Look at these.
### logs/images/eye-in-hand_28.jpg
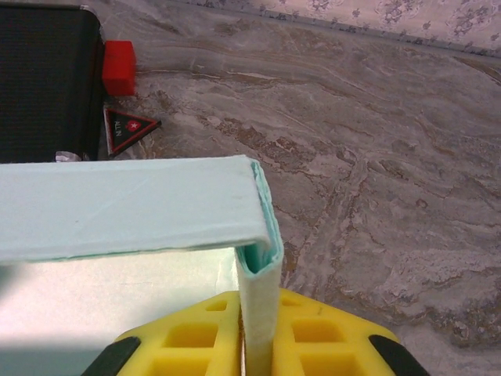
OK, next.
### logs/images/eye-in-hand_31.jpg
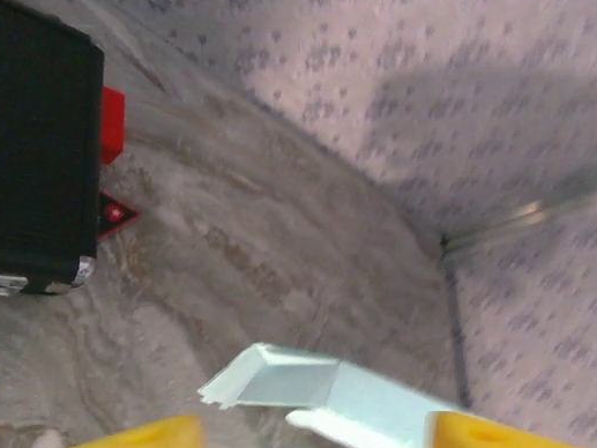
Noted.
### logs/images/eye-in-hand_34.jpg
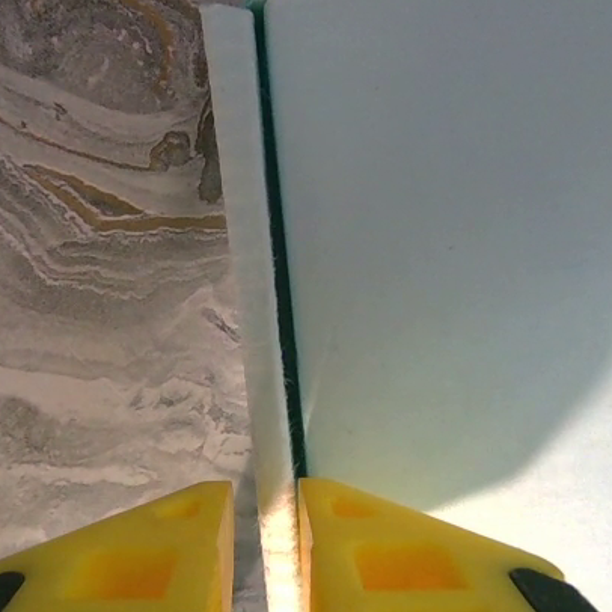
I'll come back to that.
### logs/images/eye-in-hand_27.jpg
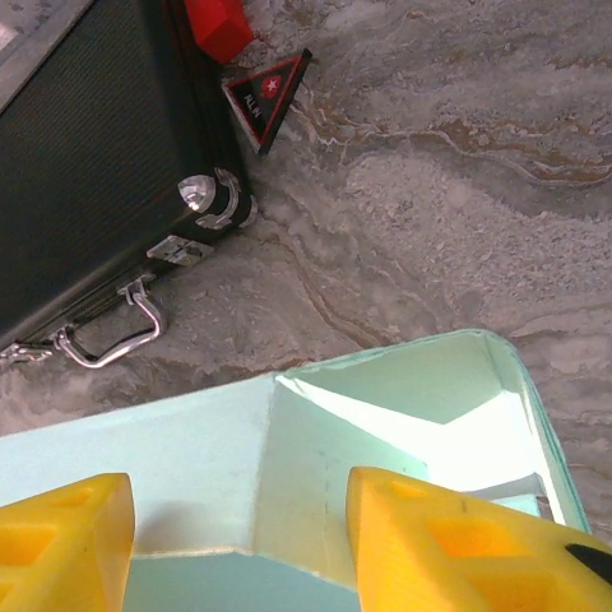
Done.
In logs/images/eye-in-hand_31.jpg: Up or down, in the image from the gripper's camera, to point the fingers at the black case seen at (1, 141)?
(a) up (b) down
a
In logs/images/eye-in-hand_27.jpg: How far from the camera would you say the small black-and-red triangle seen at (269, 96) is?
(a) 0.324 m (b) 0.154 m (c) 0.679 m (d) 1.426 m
a
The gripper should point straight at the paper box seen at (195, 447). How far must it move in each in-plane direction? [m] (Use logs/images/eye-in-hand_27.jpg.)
0.009 m to the left, then 0.001 m up
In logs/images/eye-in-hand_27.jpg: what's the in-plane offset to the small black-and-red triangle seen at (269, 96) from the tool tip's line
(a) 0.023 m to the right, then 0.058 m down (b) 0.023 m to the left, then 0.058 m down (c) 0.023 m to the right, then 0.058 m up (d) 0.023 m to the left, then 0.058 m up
c
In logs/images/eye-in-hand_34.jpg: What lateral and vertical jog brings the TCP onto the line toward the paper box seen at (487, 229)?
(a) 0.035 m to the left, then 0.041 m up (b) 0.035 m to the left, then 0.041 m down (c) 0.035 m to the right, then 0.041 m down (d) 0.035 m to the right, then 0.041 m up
d
